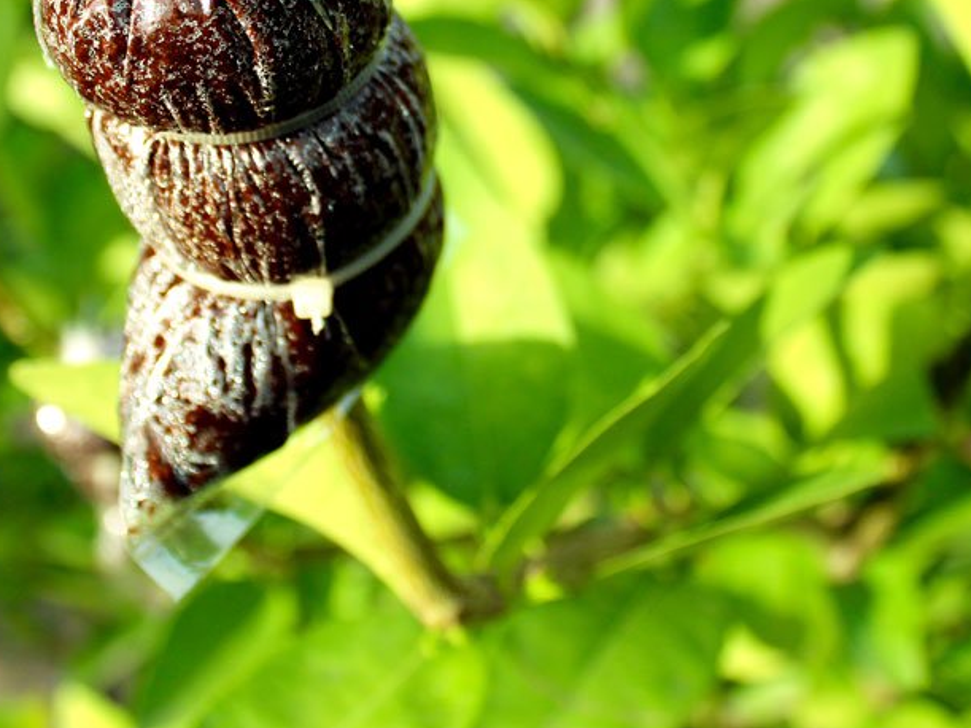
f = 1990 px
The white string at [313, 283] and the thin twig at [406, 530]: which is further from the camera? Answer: thin twig
